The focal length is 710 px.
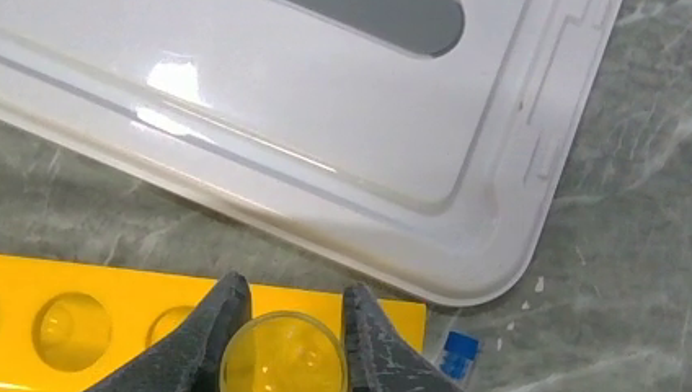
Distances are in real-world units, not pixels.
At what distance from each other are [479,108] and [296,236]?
0.093 meters

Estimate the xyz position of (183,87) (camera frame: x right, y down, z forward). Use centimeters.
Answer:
(-6.7, -4.4, 28.9)

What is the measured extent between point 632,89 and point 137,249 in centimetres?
22.8

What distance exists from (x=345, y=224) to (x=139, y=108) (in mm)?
96

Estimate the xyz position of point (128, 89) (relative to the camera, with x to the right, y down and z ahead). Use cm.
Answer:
(-9.0, -4.4, 28.8)

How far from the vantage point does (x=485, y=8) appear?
1.009 feet

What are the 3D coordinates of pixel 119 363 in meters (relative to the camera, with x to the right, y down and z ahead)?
(-0.062, 0.046, 0.190)

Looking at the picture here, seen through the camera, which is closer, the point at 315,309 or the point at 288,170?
the point at 315,309

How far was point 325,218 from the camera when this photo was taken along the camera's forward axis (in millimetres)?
283

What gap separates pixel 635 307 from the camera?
0.300 metres

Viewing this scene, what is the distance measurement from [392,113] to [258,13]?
0.071 m

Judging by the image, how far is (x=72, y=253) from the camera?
28.6 cm

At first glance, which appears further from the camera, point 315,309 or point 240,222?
point 240,222

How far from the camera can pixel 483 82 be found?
0.300 meters

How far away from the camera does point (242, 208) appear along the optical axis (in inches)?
11.15

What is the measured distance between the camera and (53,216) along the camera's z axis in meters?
0.289

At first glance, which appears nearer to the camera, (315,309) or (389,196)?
(315,309)

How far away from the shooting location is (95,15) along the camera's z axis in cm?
29.3

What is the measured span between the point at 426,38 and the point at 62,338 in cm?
19.0

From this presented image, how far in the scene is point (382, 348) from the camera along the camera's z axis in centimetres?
10.4

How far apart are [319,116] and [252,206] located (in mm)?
46
